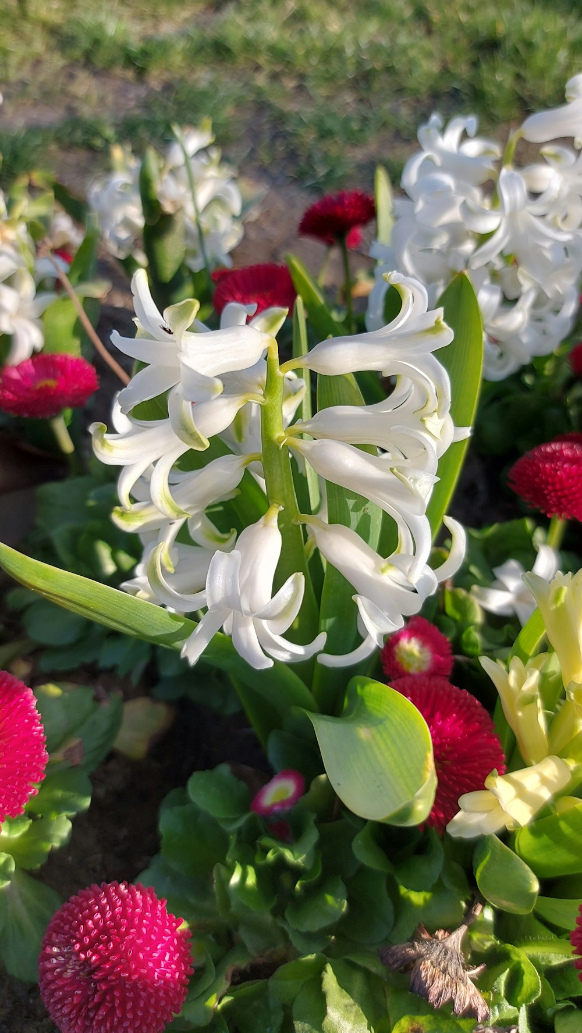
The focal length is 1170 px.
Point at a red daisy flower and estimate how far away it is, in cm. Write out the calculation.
Pixel: (454, 741)
Opposite edges: (437, 674), (458, 809)
Span in pixels = √((458 - 437)² + (809 - 674)²) = 137 px
True span ≈ 4.2 cm
Depth = focal length × true span / span in pixels = 1170 × 4.2 / 137 = 35.9 cm
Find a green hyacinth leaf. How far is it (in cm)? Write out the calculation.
Pixel: (460, 384)
Opposite edges: (433, 535), (466, 277)
Span in pixels = √((466 - 433)² + (535 - 277)²) = 260 px
True span ≈ 8.9 cm
Depth = focal length × true span / span in pixels = 1170 × 8.9 / 260 = 40.0 cm
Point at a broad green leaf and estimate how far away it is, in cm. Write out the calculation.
Pixel: (335, 583)
Opposite edges: (332, 713), (347, 375)
Span in pixels = √((347 - 332)² + (713 - 375)²) = 338 px
True span ≈ 10.8 cm
Depth = focal length × true span / span in pixels = 1170 × 10.8 / 338 = 37.4 cm
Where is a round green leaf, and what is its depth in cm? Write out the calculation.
Pixel: (378, 754)
Opposite edges: (350, 683), (410, 825)
Span in pixels = √((410 - 350)² + (825 - 683)²) = 154 px
True span ≈ 4.2 cm
Depth = focal length × true span / span in pixels = 1170 × 4.2 / 154 = 31.9 cm
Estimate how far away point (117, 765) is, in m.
0.486
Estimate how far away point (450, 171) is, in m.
0.452
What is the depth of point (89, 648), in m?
0.490
